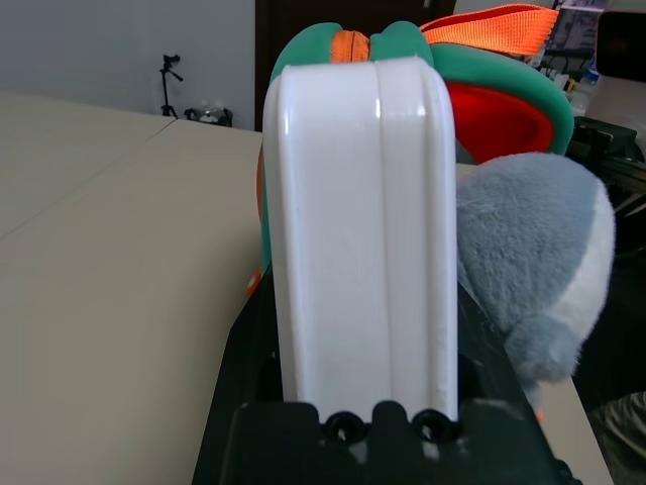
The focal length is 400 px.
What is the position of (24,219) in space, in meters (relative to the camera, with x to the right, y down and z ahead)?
(-0.316, -0.026, 0.417)

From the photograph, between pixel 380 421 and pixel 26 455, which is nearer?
pixel 380 421

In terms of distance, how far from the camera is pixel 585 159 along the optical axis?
232 millimetres

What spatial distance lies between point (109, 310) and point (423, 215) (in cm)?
34.5

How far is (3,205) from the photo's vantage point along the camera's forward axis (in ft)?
1.413

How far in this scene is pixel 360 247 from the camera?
0.065 meters

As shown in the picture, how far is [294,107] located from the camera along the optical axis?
0.063m

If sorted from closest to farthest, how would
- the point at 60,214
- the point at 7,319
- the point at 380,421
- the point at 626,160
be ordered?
the point at 380,421
the point at 626,160
the point at 7,319
the point at 60,214

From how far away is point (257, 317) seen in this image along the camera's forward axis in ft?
0.277

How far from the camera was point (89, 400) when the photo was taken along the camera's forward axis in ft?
0.893

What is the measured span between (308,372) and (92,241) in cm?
41.4

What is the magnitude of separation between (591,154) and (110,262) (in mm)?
403

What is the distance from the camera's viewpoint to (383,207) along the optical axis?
0.213ft

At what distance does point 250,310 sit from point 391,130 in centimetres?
4.9

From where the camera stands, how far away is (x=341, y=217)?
0.065m

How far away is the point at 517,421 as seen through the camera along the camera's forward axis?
0.061 m

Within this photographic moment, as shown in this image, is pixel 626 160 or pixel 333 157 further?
pixel 626 160

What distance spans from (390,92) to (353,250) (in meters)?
0.026

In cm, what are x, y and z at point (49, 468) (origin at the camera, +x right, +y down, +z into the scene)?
(-16.3, 13.3, 23.4)

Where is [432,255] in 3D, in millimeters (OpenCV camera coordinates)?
(18, 2, 65)

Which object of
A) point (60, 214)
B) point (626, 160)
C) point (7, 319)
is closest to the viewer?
point (626, 160)

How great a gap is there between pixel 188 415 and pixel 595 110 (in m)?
0.337

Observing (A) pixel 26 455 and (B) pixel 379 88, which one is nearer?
(B) pixel 379 88
